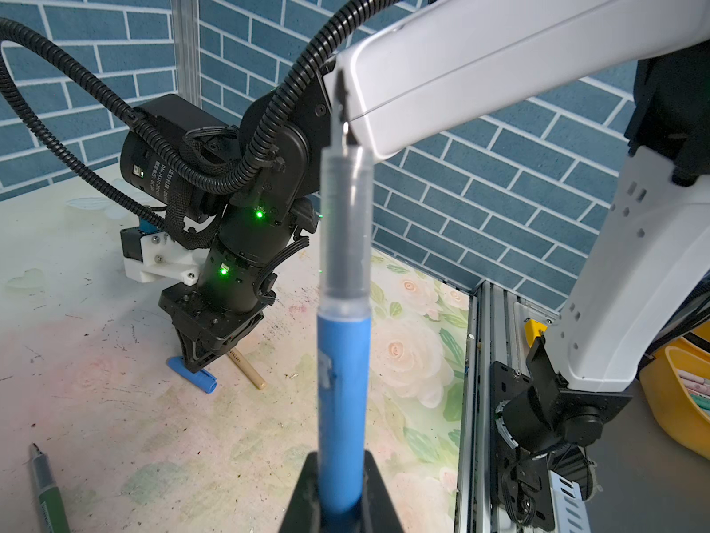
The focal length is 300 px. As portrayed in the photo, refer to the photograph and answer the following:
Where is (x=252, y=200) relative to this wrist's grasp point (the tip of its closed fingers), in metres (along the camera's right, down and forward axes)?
(-0.064, -0.096, 0.107)

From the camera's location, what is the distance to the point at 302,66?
160mm

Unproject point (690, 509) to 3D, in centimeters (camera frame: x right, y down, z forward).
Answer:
(44.3, 30.0, 40.0)

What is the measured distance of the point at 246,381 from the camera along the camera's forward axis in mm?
330

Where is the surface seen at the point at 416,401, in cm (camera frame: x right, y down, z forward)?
(7.8, 16.5, 38.3)

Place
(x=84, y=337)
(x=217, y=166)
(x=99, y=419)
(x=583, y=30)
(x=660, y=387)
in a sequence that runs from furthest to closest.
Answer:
(x=660, y=387)
(x=84, y=337)
(x=99, y=419)
(x=217, y=166)
(x=583, y=30)

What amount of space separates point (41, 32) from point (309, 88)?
1.549 ft

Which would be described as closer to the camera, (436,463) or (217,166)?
(217,166)

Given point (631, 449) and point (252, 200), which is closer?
point (252, 200)

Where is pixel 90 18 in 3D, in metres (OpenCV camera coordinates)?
(-0.376, -0.329, 0.425)

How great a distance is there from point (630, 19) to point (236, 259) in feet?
0.805

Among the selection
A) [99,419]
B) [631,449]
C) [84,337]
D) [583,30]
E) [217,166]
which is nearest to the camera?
[583,30]

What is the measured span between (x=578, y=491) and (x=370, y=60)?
0.491 meters

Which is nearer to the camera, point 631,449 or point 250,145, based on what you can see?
point 250,145

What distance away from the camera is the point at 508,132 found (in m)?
0.496

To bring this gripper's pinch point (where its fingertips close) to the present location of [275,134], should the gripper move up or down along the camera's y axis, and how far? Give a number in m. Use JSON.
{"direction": "up", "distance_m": 0.126}

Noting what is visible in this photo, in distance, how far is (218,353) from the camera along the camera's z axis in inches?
10.01

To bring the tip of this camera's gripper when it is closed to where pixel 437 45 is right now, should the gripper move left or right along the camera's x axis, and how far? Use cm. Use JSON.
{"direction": "right", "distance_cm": 4.4}

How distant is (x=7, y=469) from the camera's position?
216mm

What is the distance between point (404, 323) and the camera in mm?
475

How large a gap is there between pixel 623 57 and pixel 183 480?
398 mm

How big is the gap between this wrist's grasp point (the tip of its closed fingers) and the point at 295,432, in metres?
0.250

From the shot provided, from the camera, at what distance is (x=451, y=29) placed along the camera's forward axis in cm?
14.6

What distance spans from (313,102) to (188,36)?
1.889 feet

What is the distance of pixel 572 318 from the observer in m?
0.289

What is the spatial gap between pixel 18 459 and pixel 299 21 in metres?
0.630

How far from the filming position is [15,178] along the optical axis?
403 mm
